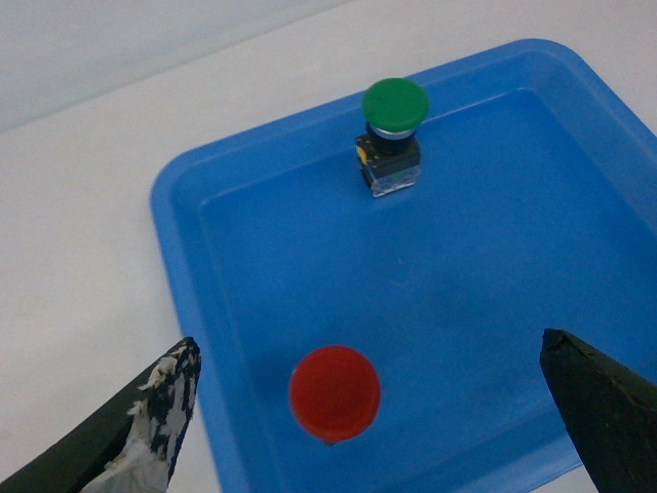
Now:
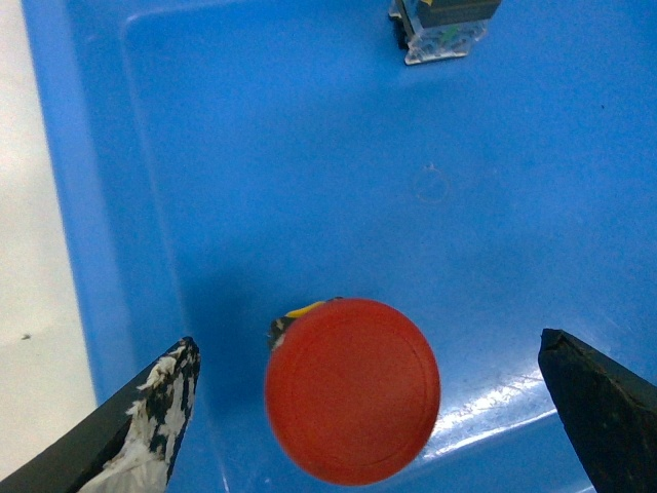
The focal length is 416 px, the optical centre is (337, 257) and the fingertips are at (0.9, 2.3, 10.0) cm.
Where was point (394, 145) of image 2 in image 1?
[372, 249]
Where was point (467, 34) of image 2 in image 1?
[409, 174]
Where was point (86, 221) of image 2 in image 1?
[193, 324]
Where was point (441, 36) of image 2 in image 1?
[392, 178]
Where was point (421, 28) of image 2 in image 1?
[375, 179]
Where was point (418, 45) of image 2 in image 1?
[378, 186]
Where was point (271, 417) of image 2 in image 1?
[294, 410]
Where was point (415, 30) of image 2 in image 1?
[373, 179]
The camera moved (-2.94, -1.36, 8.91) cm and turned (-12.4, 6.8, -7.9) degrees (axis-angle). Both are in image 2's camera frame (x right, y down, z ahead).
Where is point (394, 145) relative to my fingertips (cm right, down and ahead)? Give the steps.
Match in image 1: (372, 249)
Lens distortion: small
Corrected for the turn = (372, 249) rotated by (12.4, -6.8, 7.9) degrees = (330, 159)
Disparity in x = 330 - 394 = -64 px
Pixels from centre = 330 - 337 = -7 px
Depth = (focal length · move right - pixels from centre · move ahead) / disparity = (416 · (-2.94) - (-7) · 8.91) / (-64) = (-1223.04 - (-62.37)) / (-64) = -1160.67 / (-64) = 18.1 cm
Right of the camera = (x - centre x) · depth / focal length = (394 - 337) · 18.1 / 416 = 2.5 cm
Down from the camera = (y - centre y) · depth / focal length = (145 - 257) · 18.1 / 416 = -4.9 cm
Offset = (right, down, depth) - fingertips = (2.5, -4.9, 18.1) - (0.9, 2.3, 10.0) = (1.6, -7.2, 8.1) cm
Between the fingers? no
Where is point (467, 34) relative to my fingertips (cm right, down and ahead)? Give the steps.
Match in image 1: (409, 174)
Lens distortion: small
Corrected for the turn = (409, 174) rotated by (12.4, -6.8, 7.9) degrees = (380, 85)
Disparity in x = 380 - 467 = -87 px
Pixels from centre = 380 - 337 = 43 px
Depth = (focal length · move right - pixels from centre · move ahead) / disparity = (416 · (-2.94) - 43 · 8.91) / (-87) = (-1223.04 - 383.13) / (-87) = -1606.17 / (-87) = 18.5 cm
Right of the camera = (x - centre x) · depth / focal length = (467 - 337) · 18.5 / 416 = 5.8 cm
Down from the camera = (y - centre y) · depth / focal length = (34 - 257) · 18.5 / 416 = -9.9 cm
Offset = (right, down, depth) - fingertips = (5.8, -9.9, 18.5) - (0.9, 2.3, 10.0) = (4.9, -12.2, 8.5) cm
Between the fingers? no
